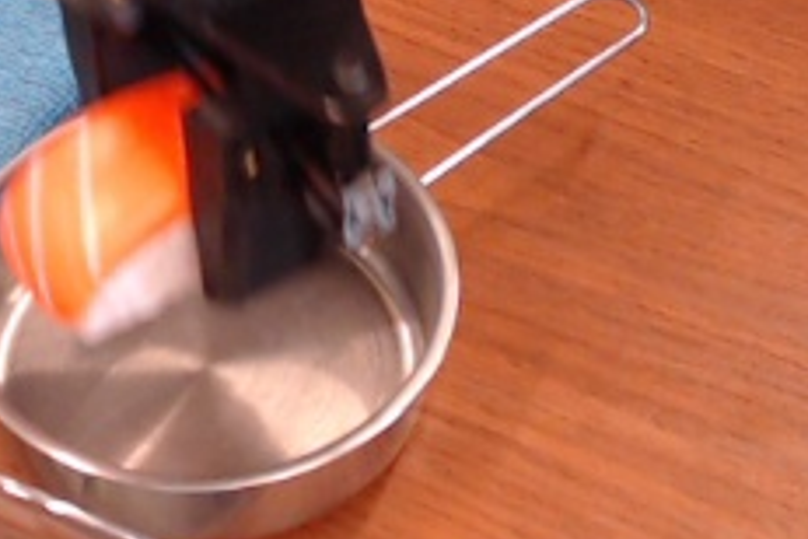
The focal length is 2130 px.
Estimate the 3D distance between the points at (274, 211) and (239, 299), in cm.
1.7
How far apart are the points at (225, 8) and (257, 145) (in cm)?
2.3
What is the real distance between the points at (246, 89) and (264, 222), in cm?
3.2
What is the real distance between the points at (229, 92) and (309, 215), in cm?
3.8
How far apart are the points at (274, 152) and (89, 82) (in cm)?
5.4
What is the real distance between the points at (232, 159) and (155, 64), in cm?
5.6
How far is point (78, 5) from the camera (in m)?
0.383
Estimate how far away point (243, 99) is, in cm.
35.2
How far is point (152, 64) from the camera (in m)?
0.402
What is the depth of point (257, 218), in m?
0.361
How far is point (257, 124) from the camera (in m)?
0.349
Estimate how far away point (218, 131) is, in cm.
35.0
